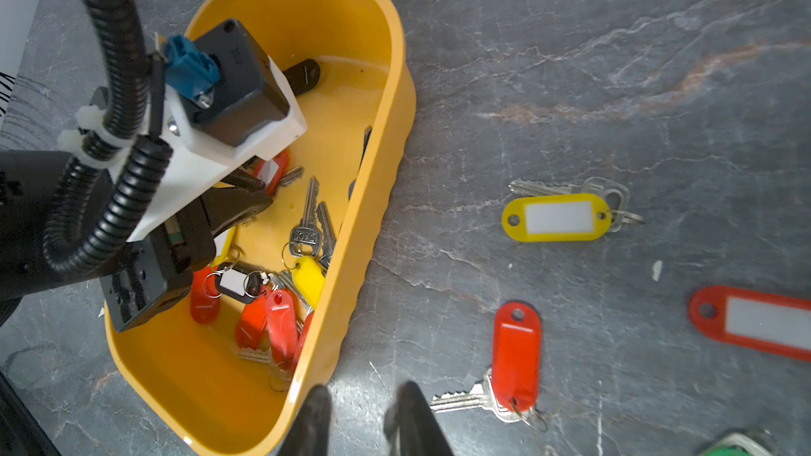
- In this image, is the yellow storage box near column 328, row 18 less than 150 mm from the tips of the fingers?
A) No B) Yes
- A) No
- The gripper should point straight at the yellow tag near column 555, row 216. How far must it move in each in-plane direction?
A) right: 96 mm and up: 3 mm B) left: 96 mm and up: 3 mm
- A) right: 96 mm and up: 3 mm
- fingers to the red-tagged key near column 515, row 379 how far
A) 112 mm B) 209 mm
- A) 112 mm
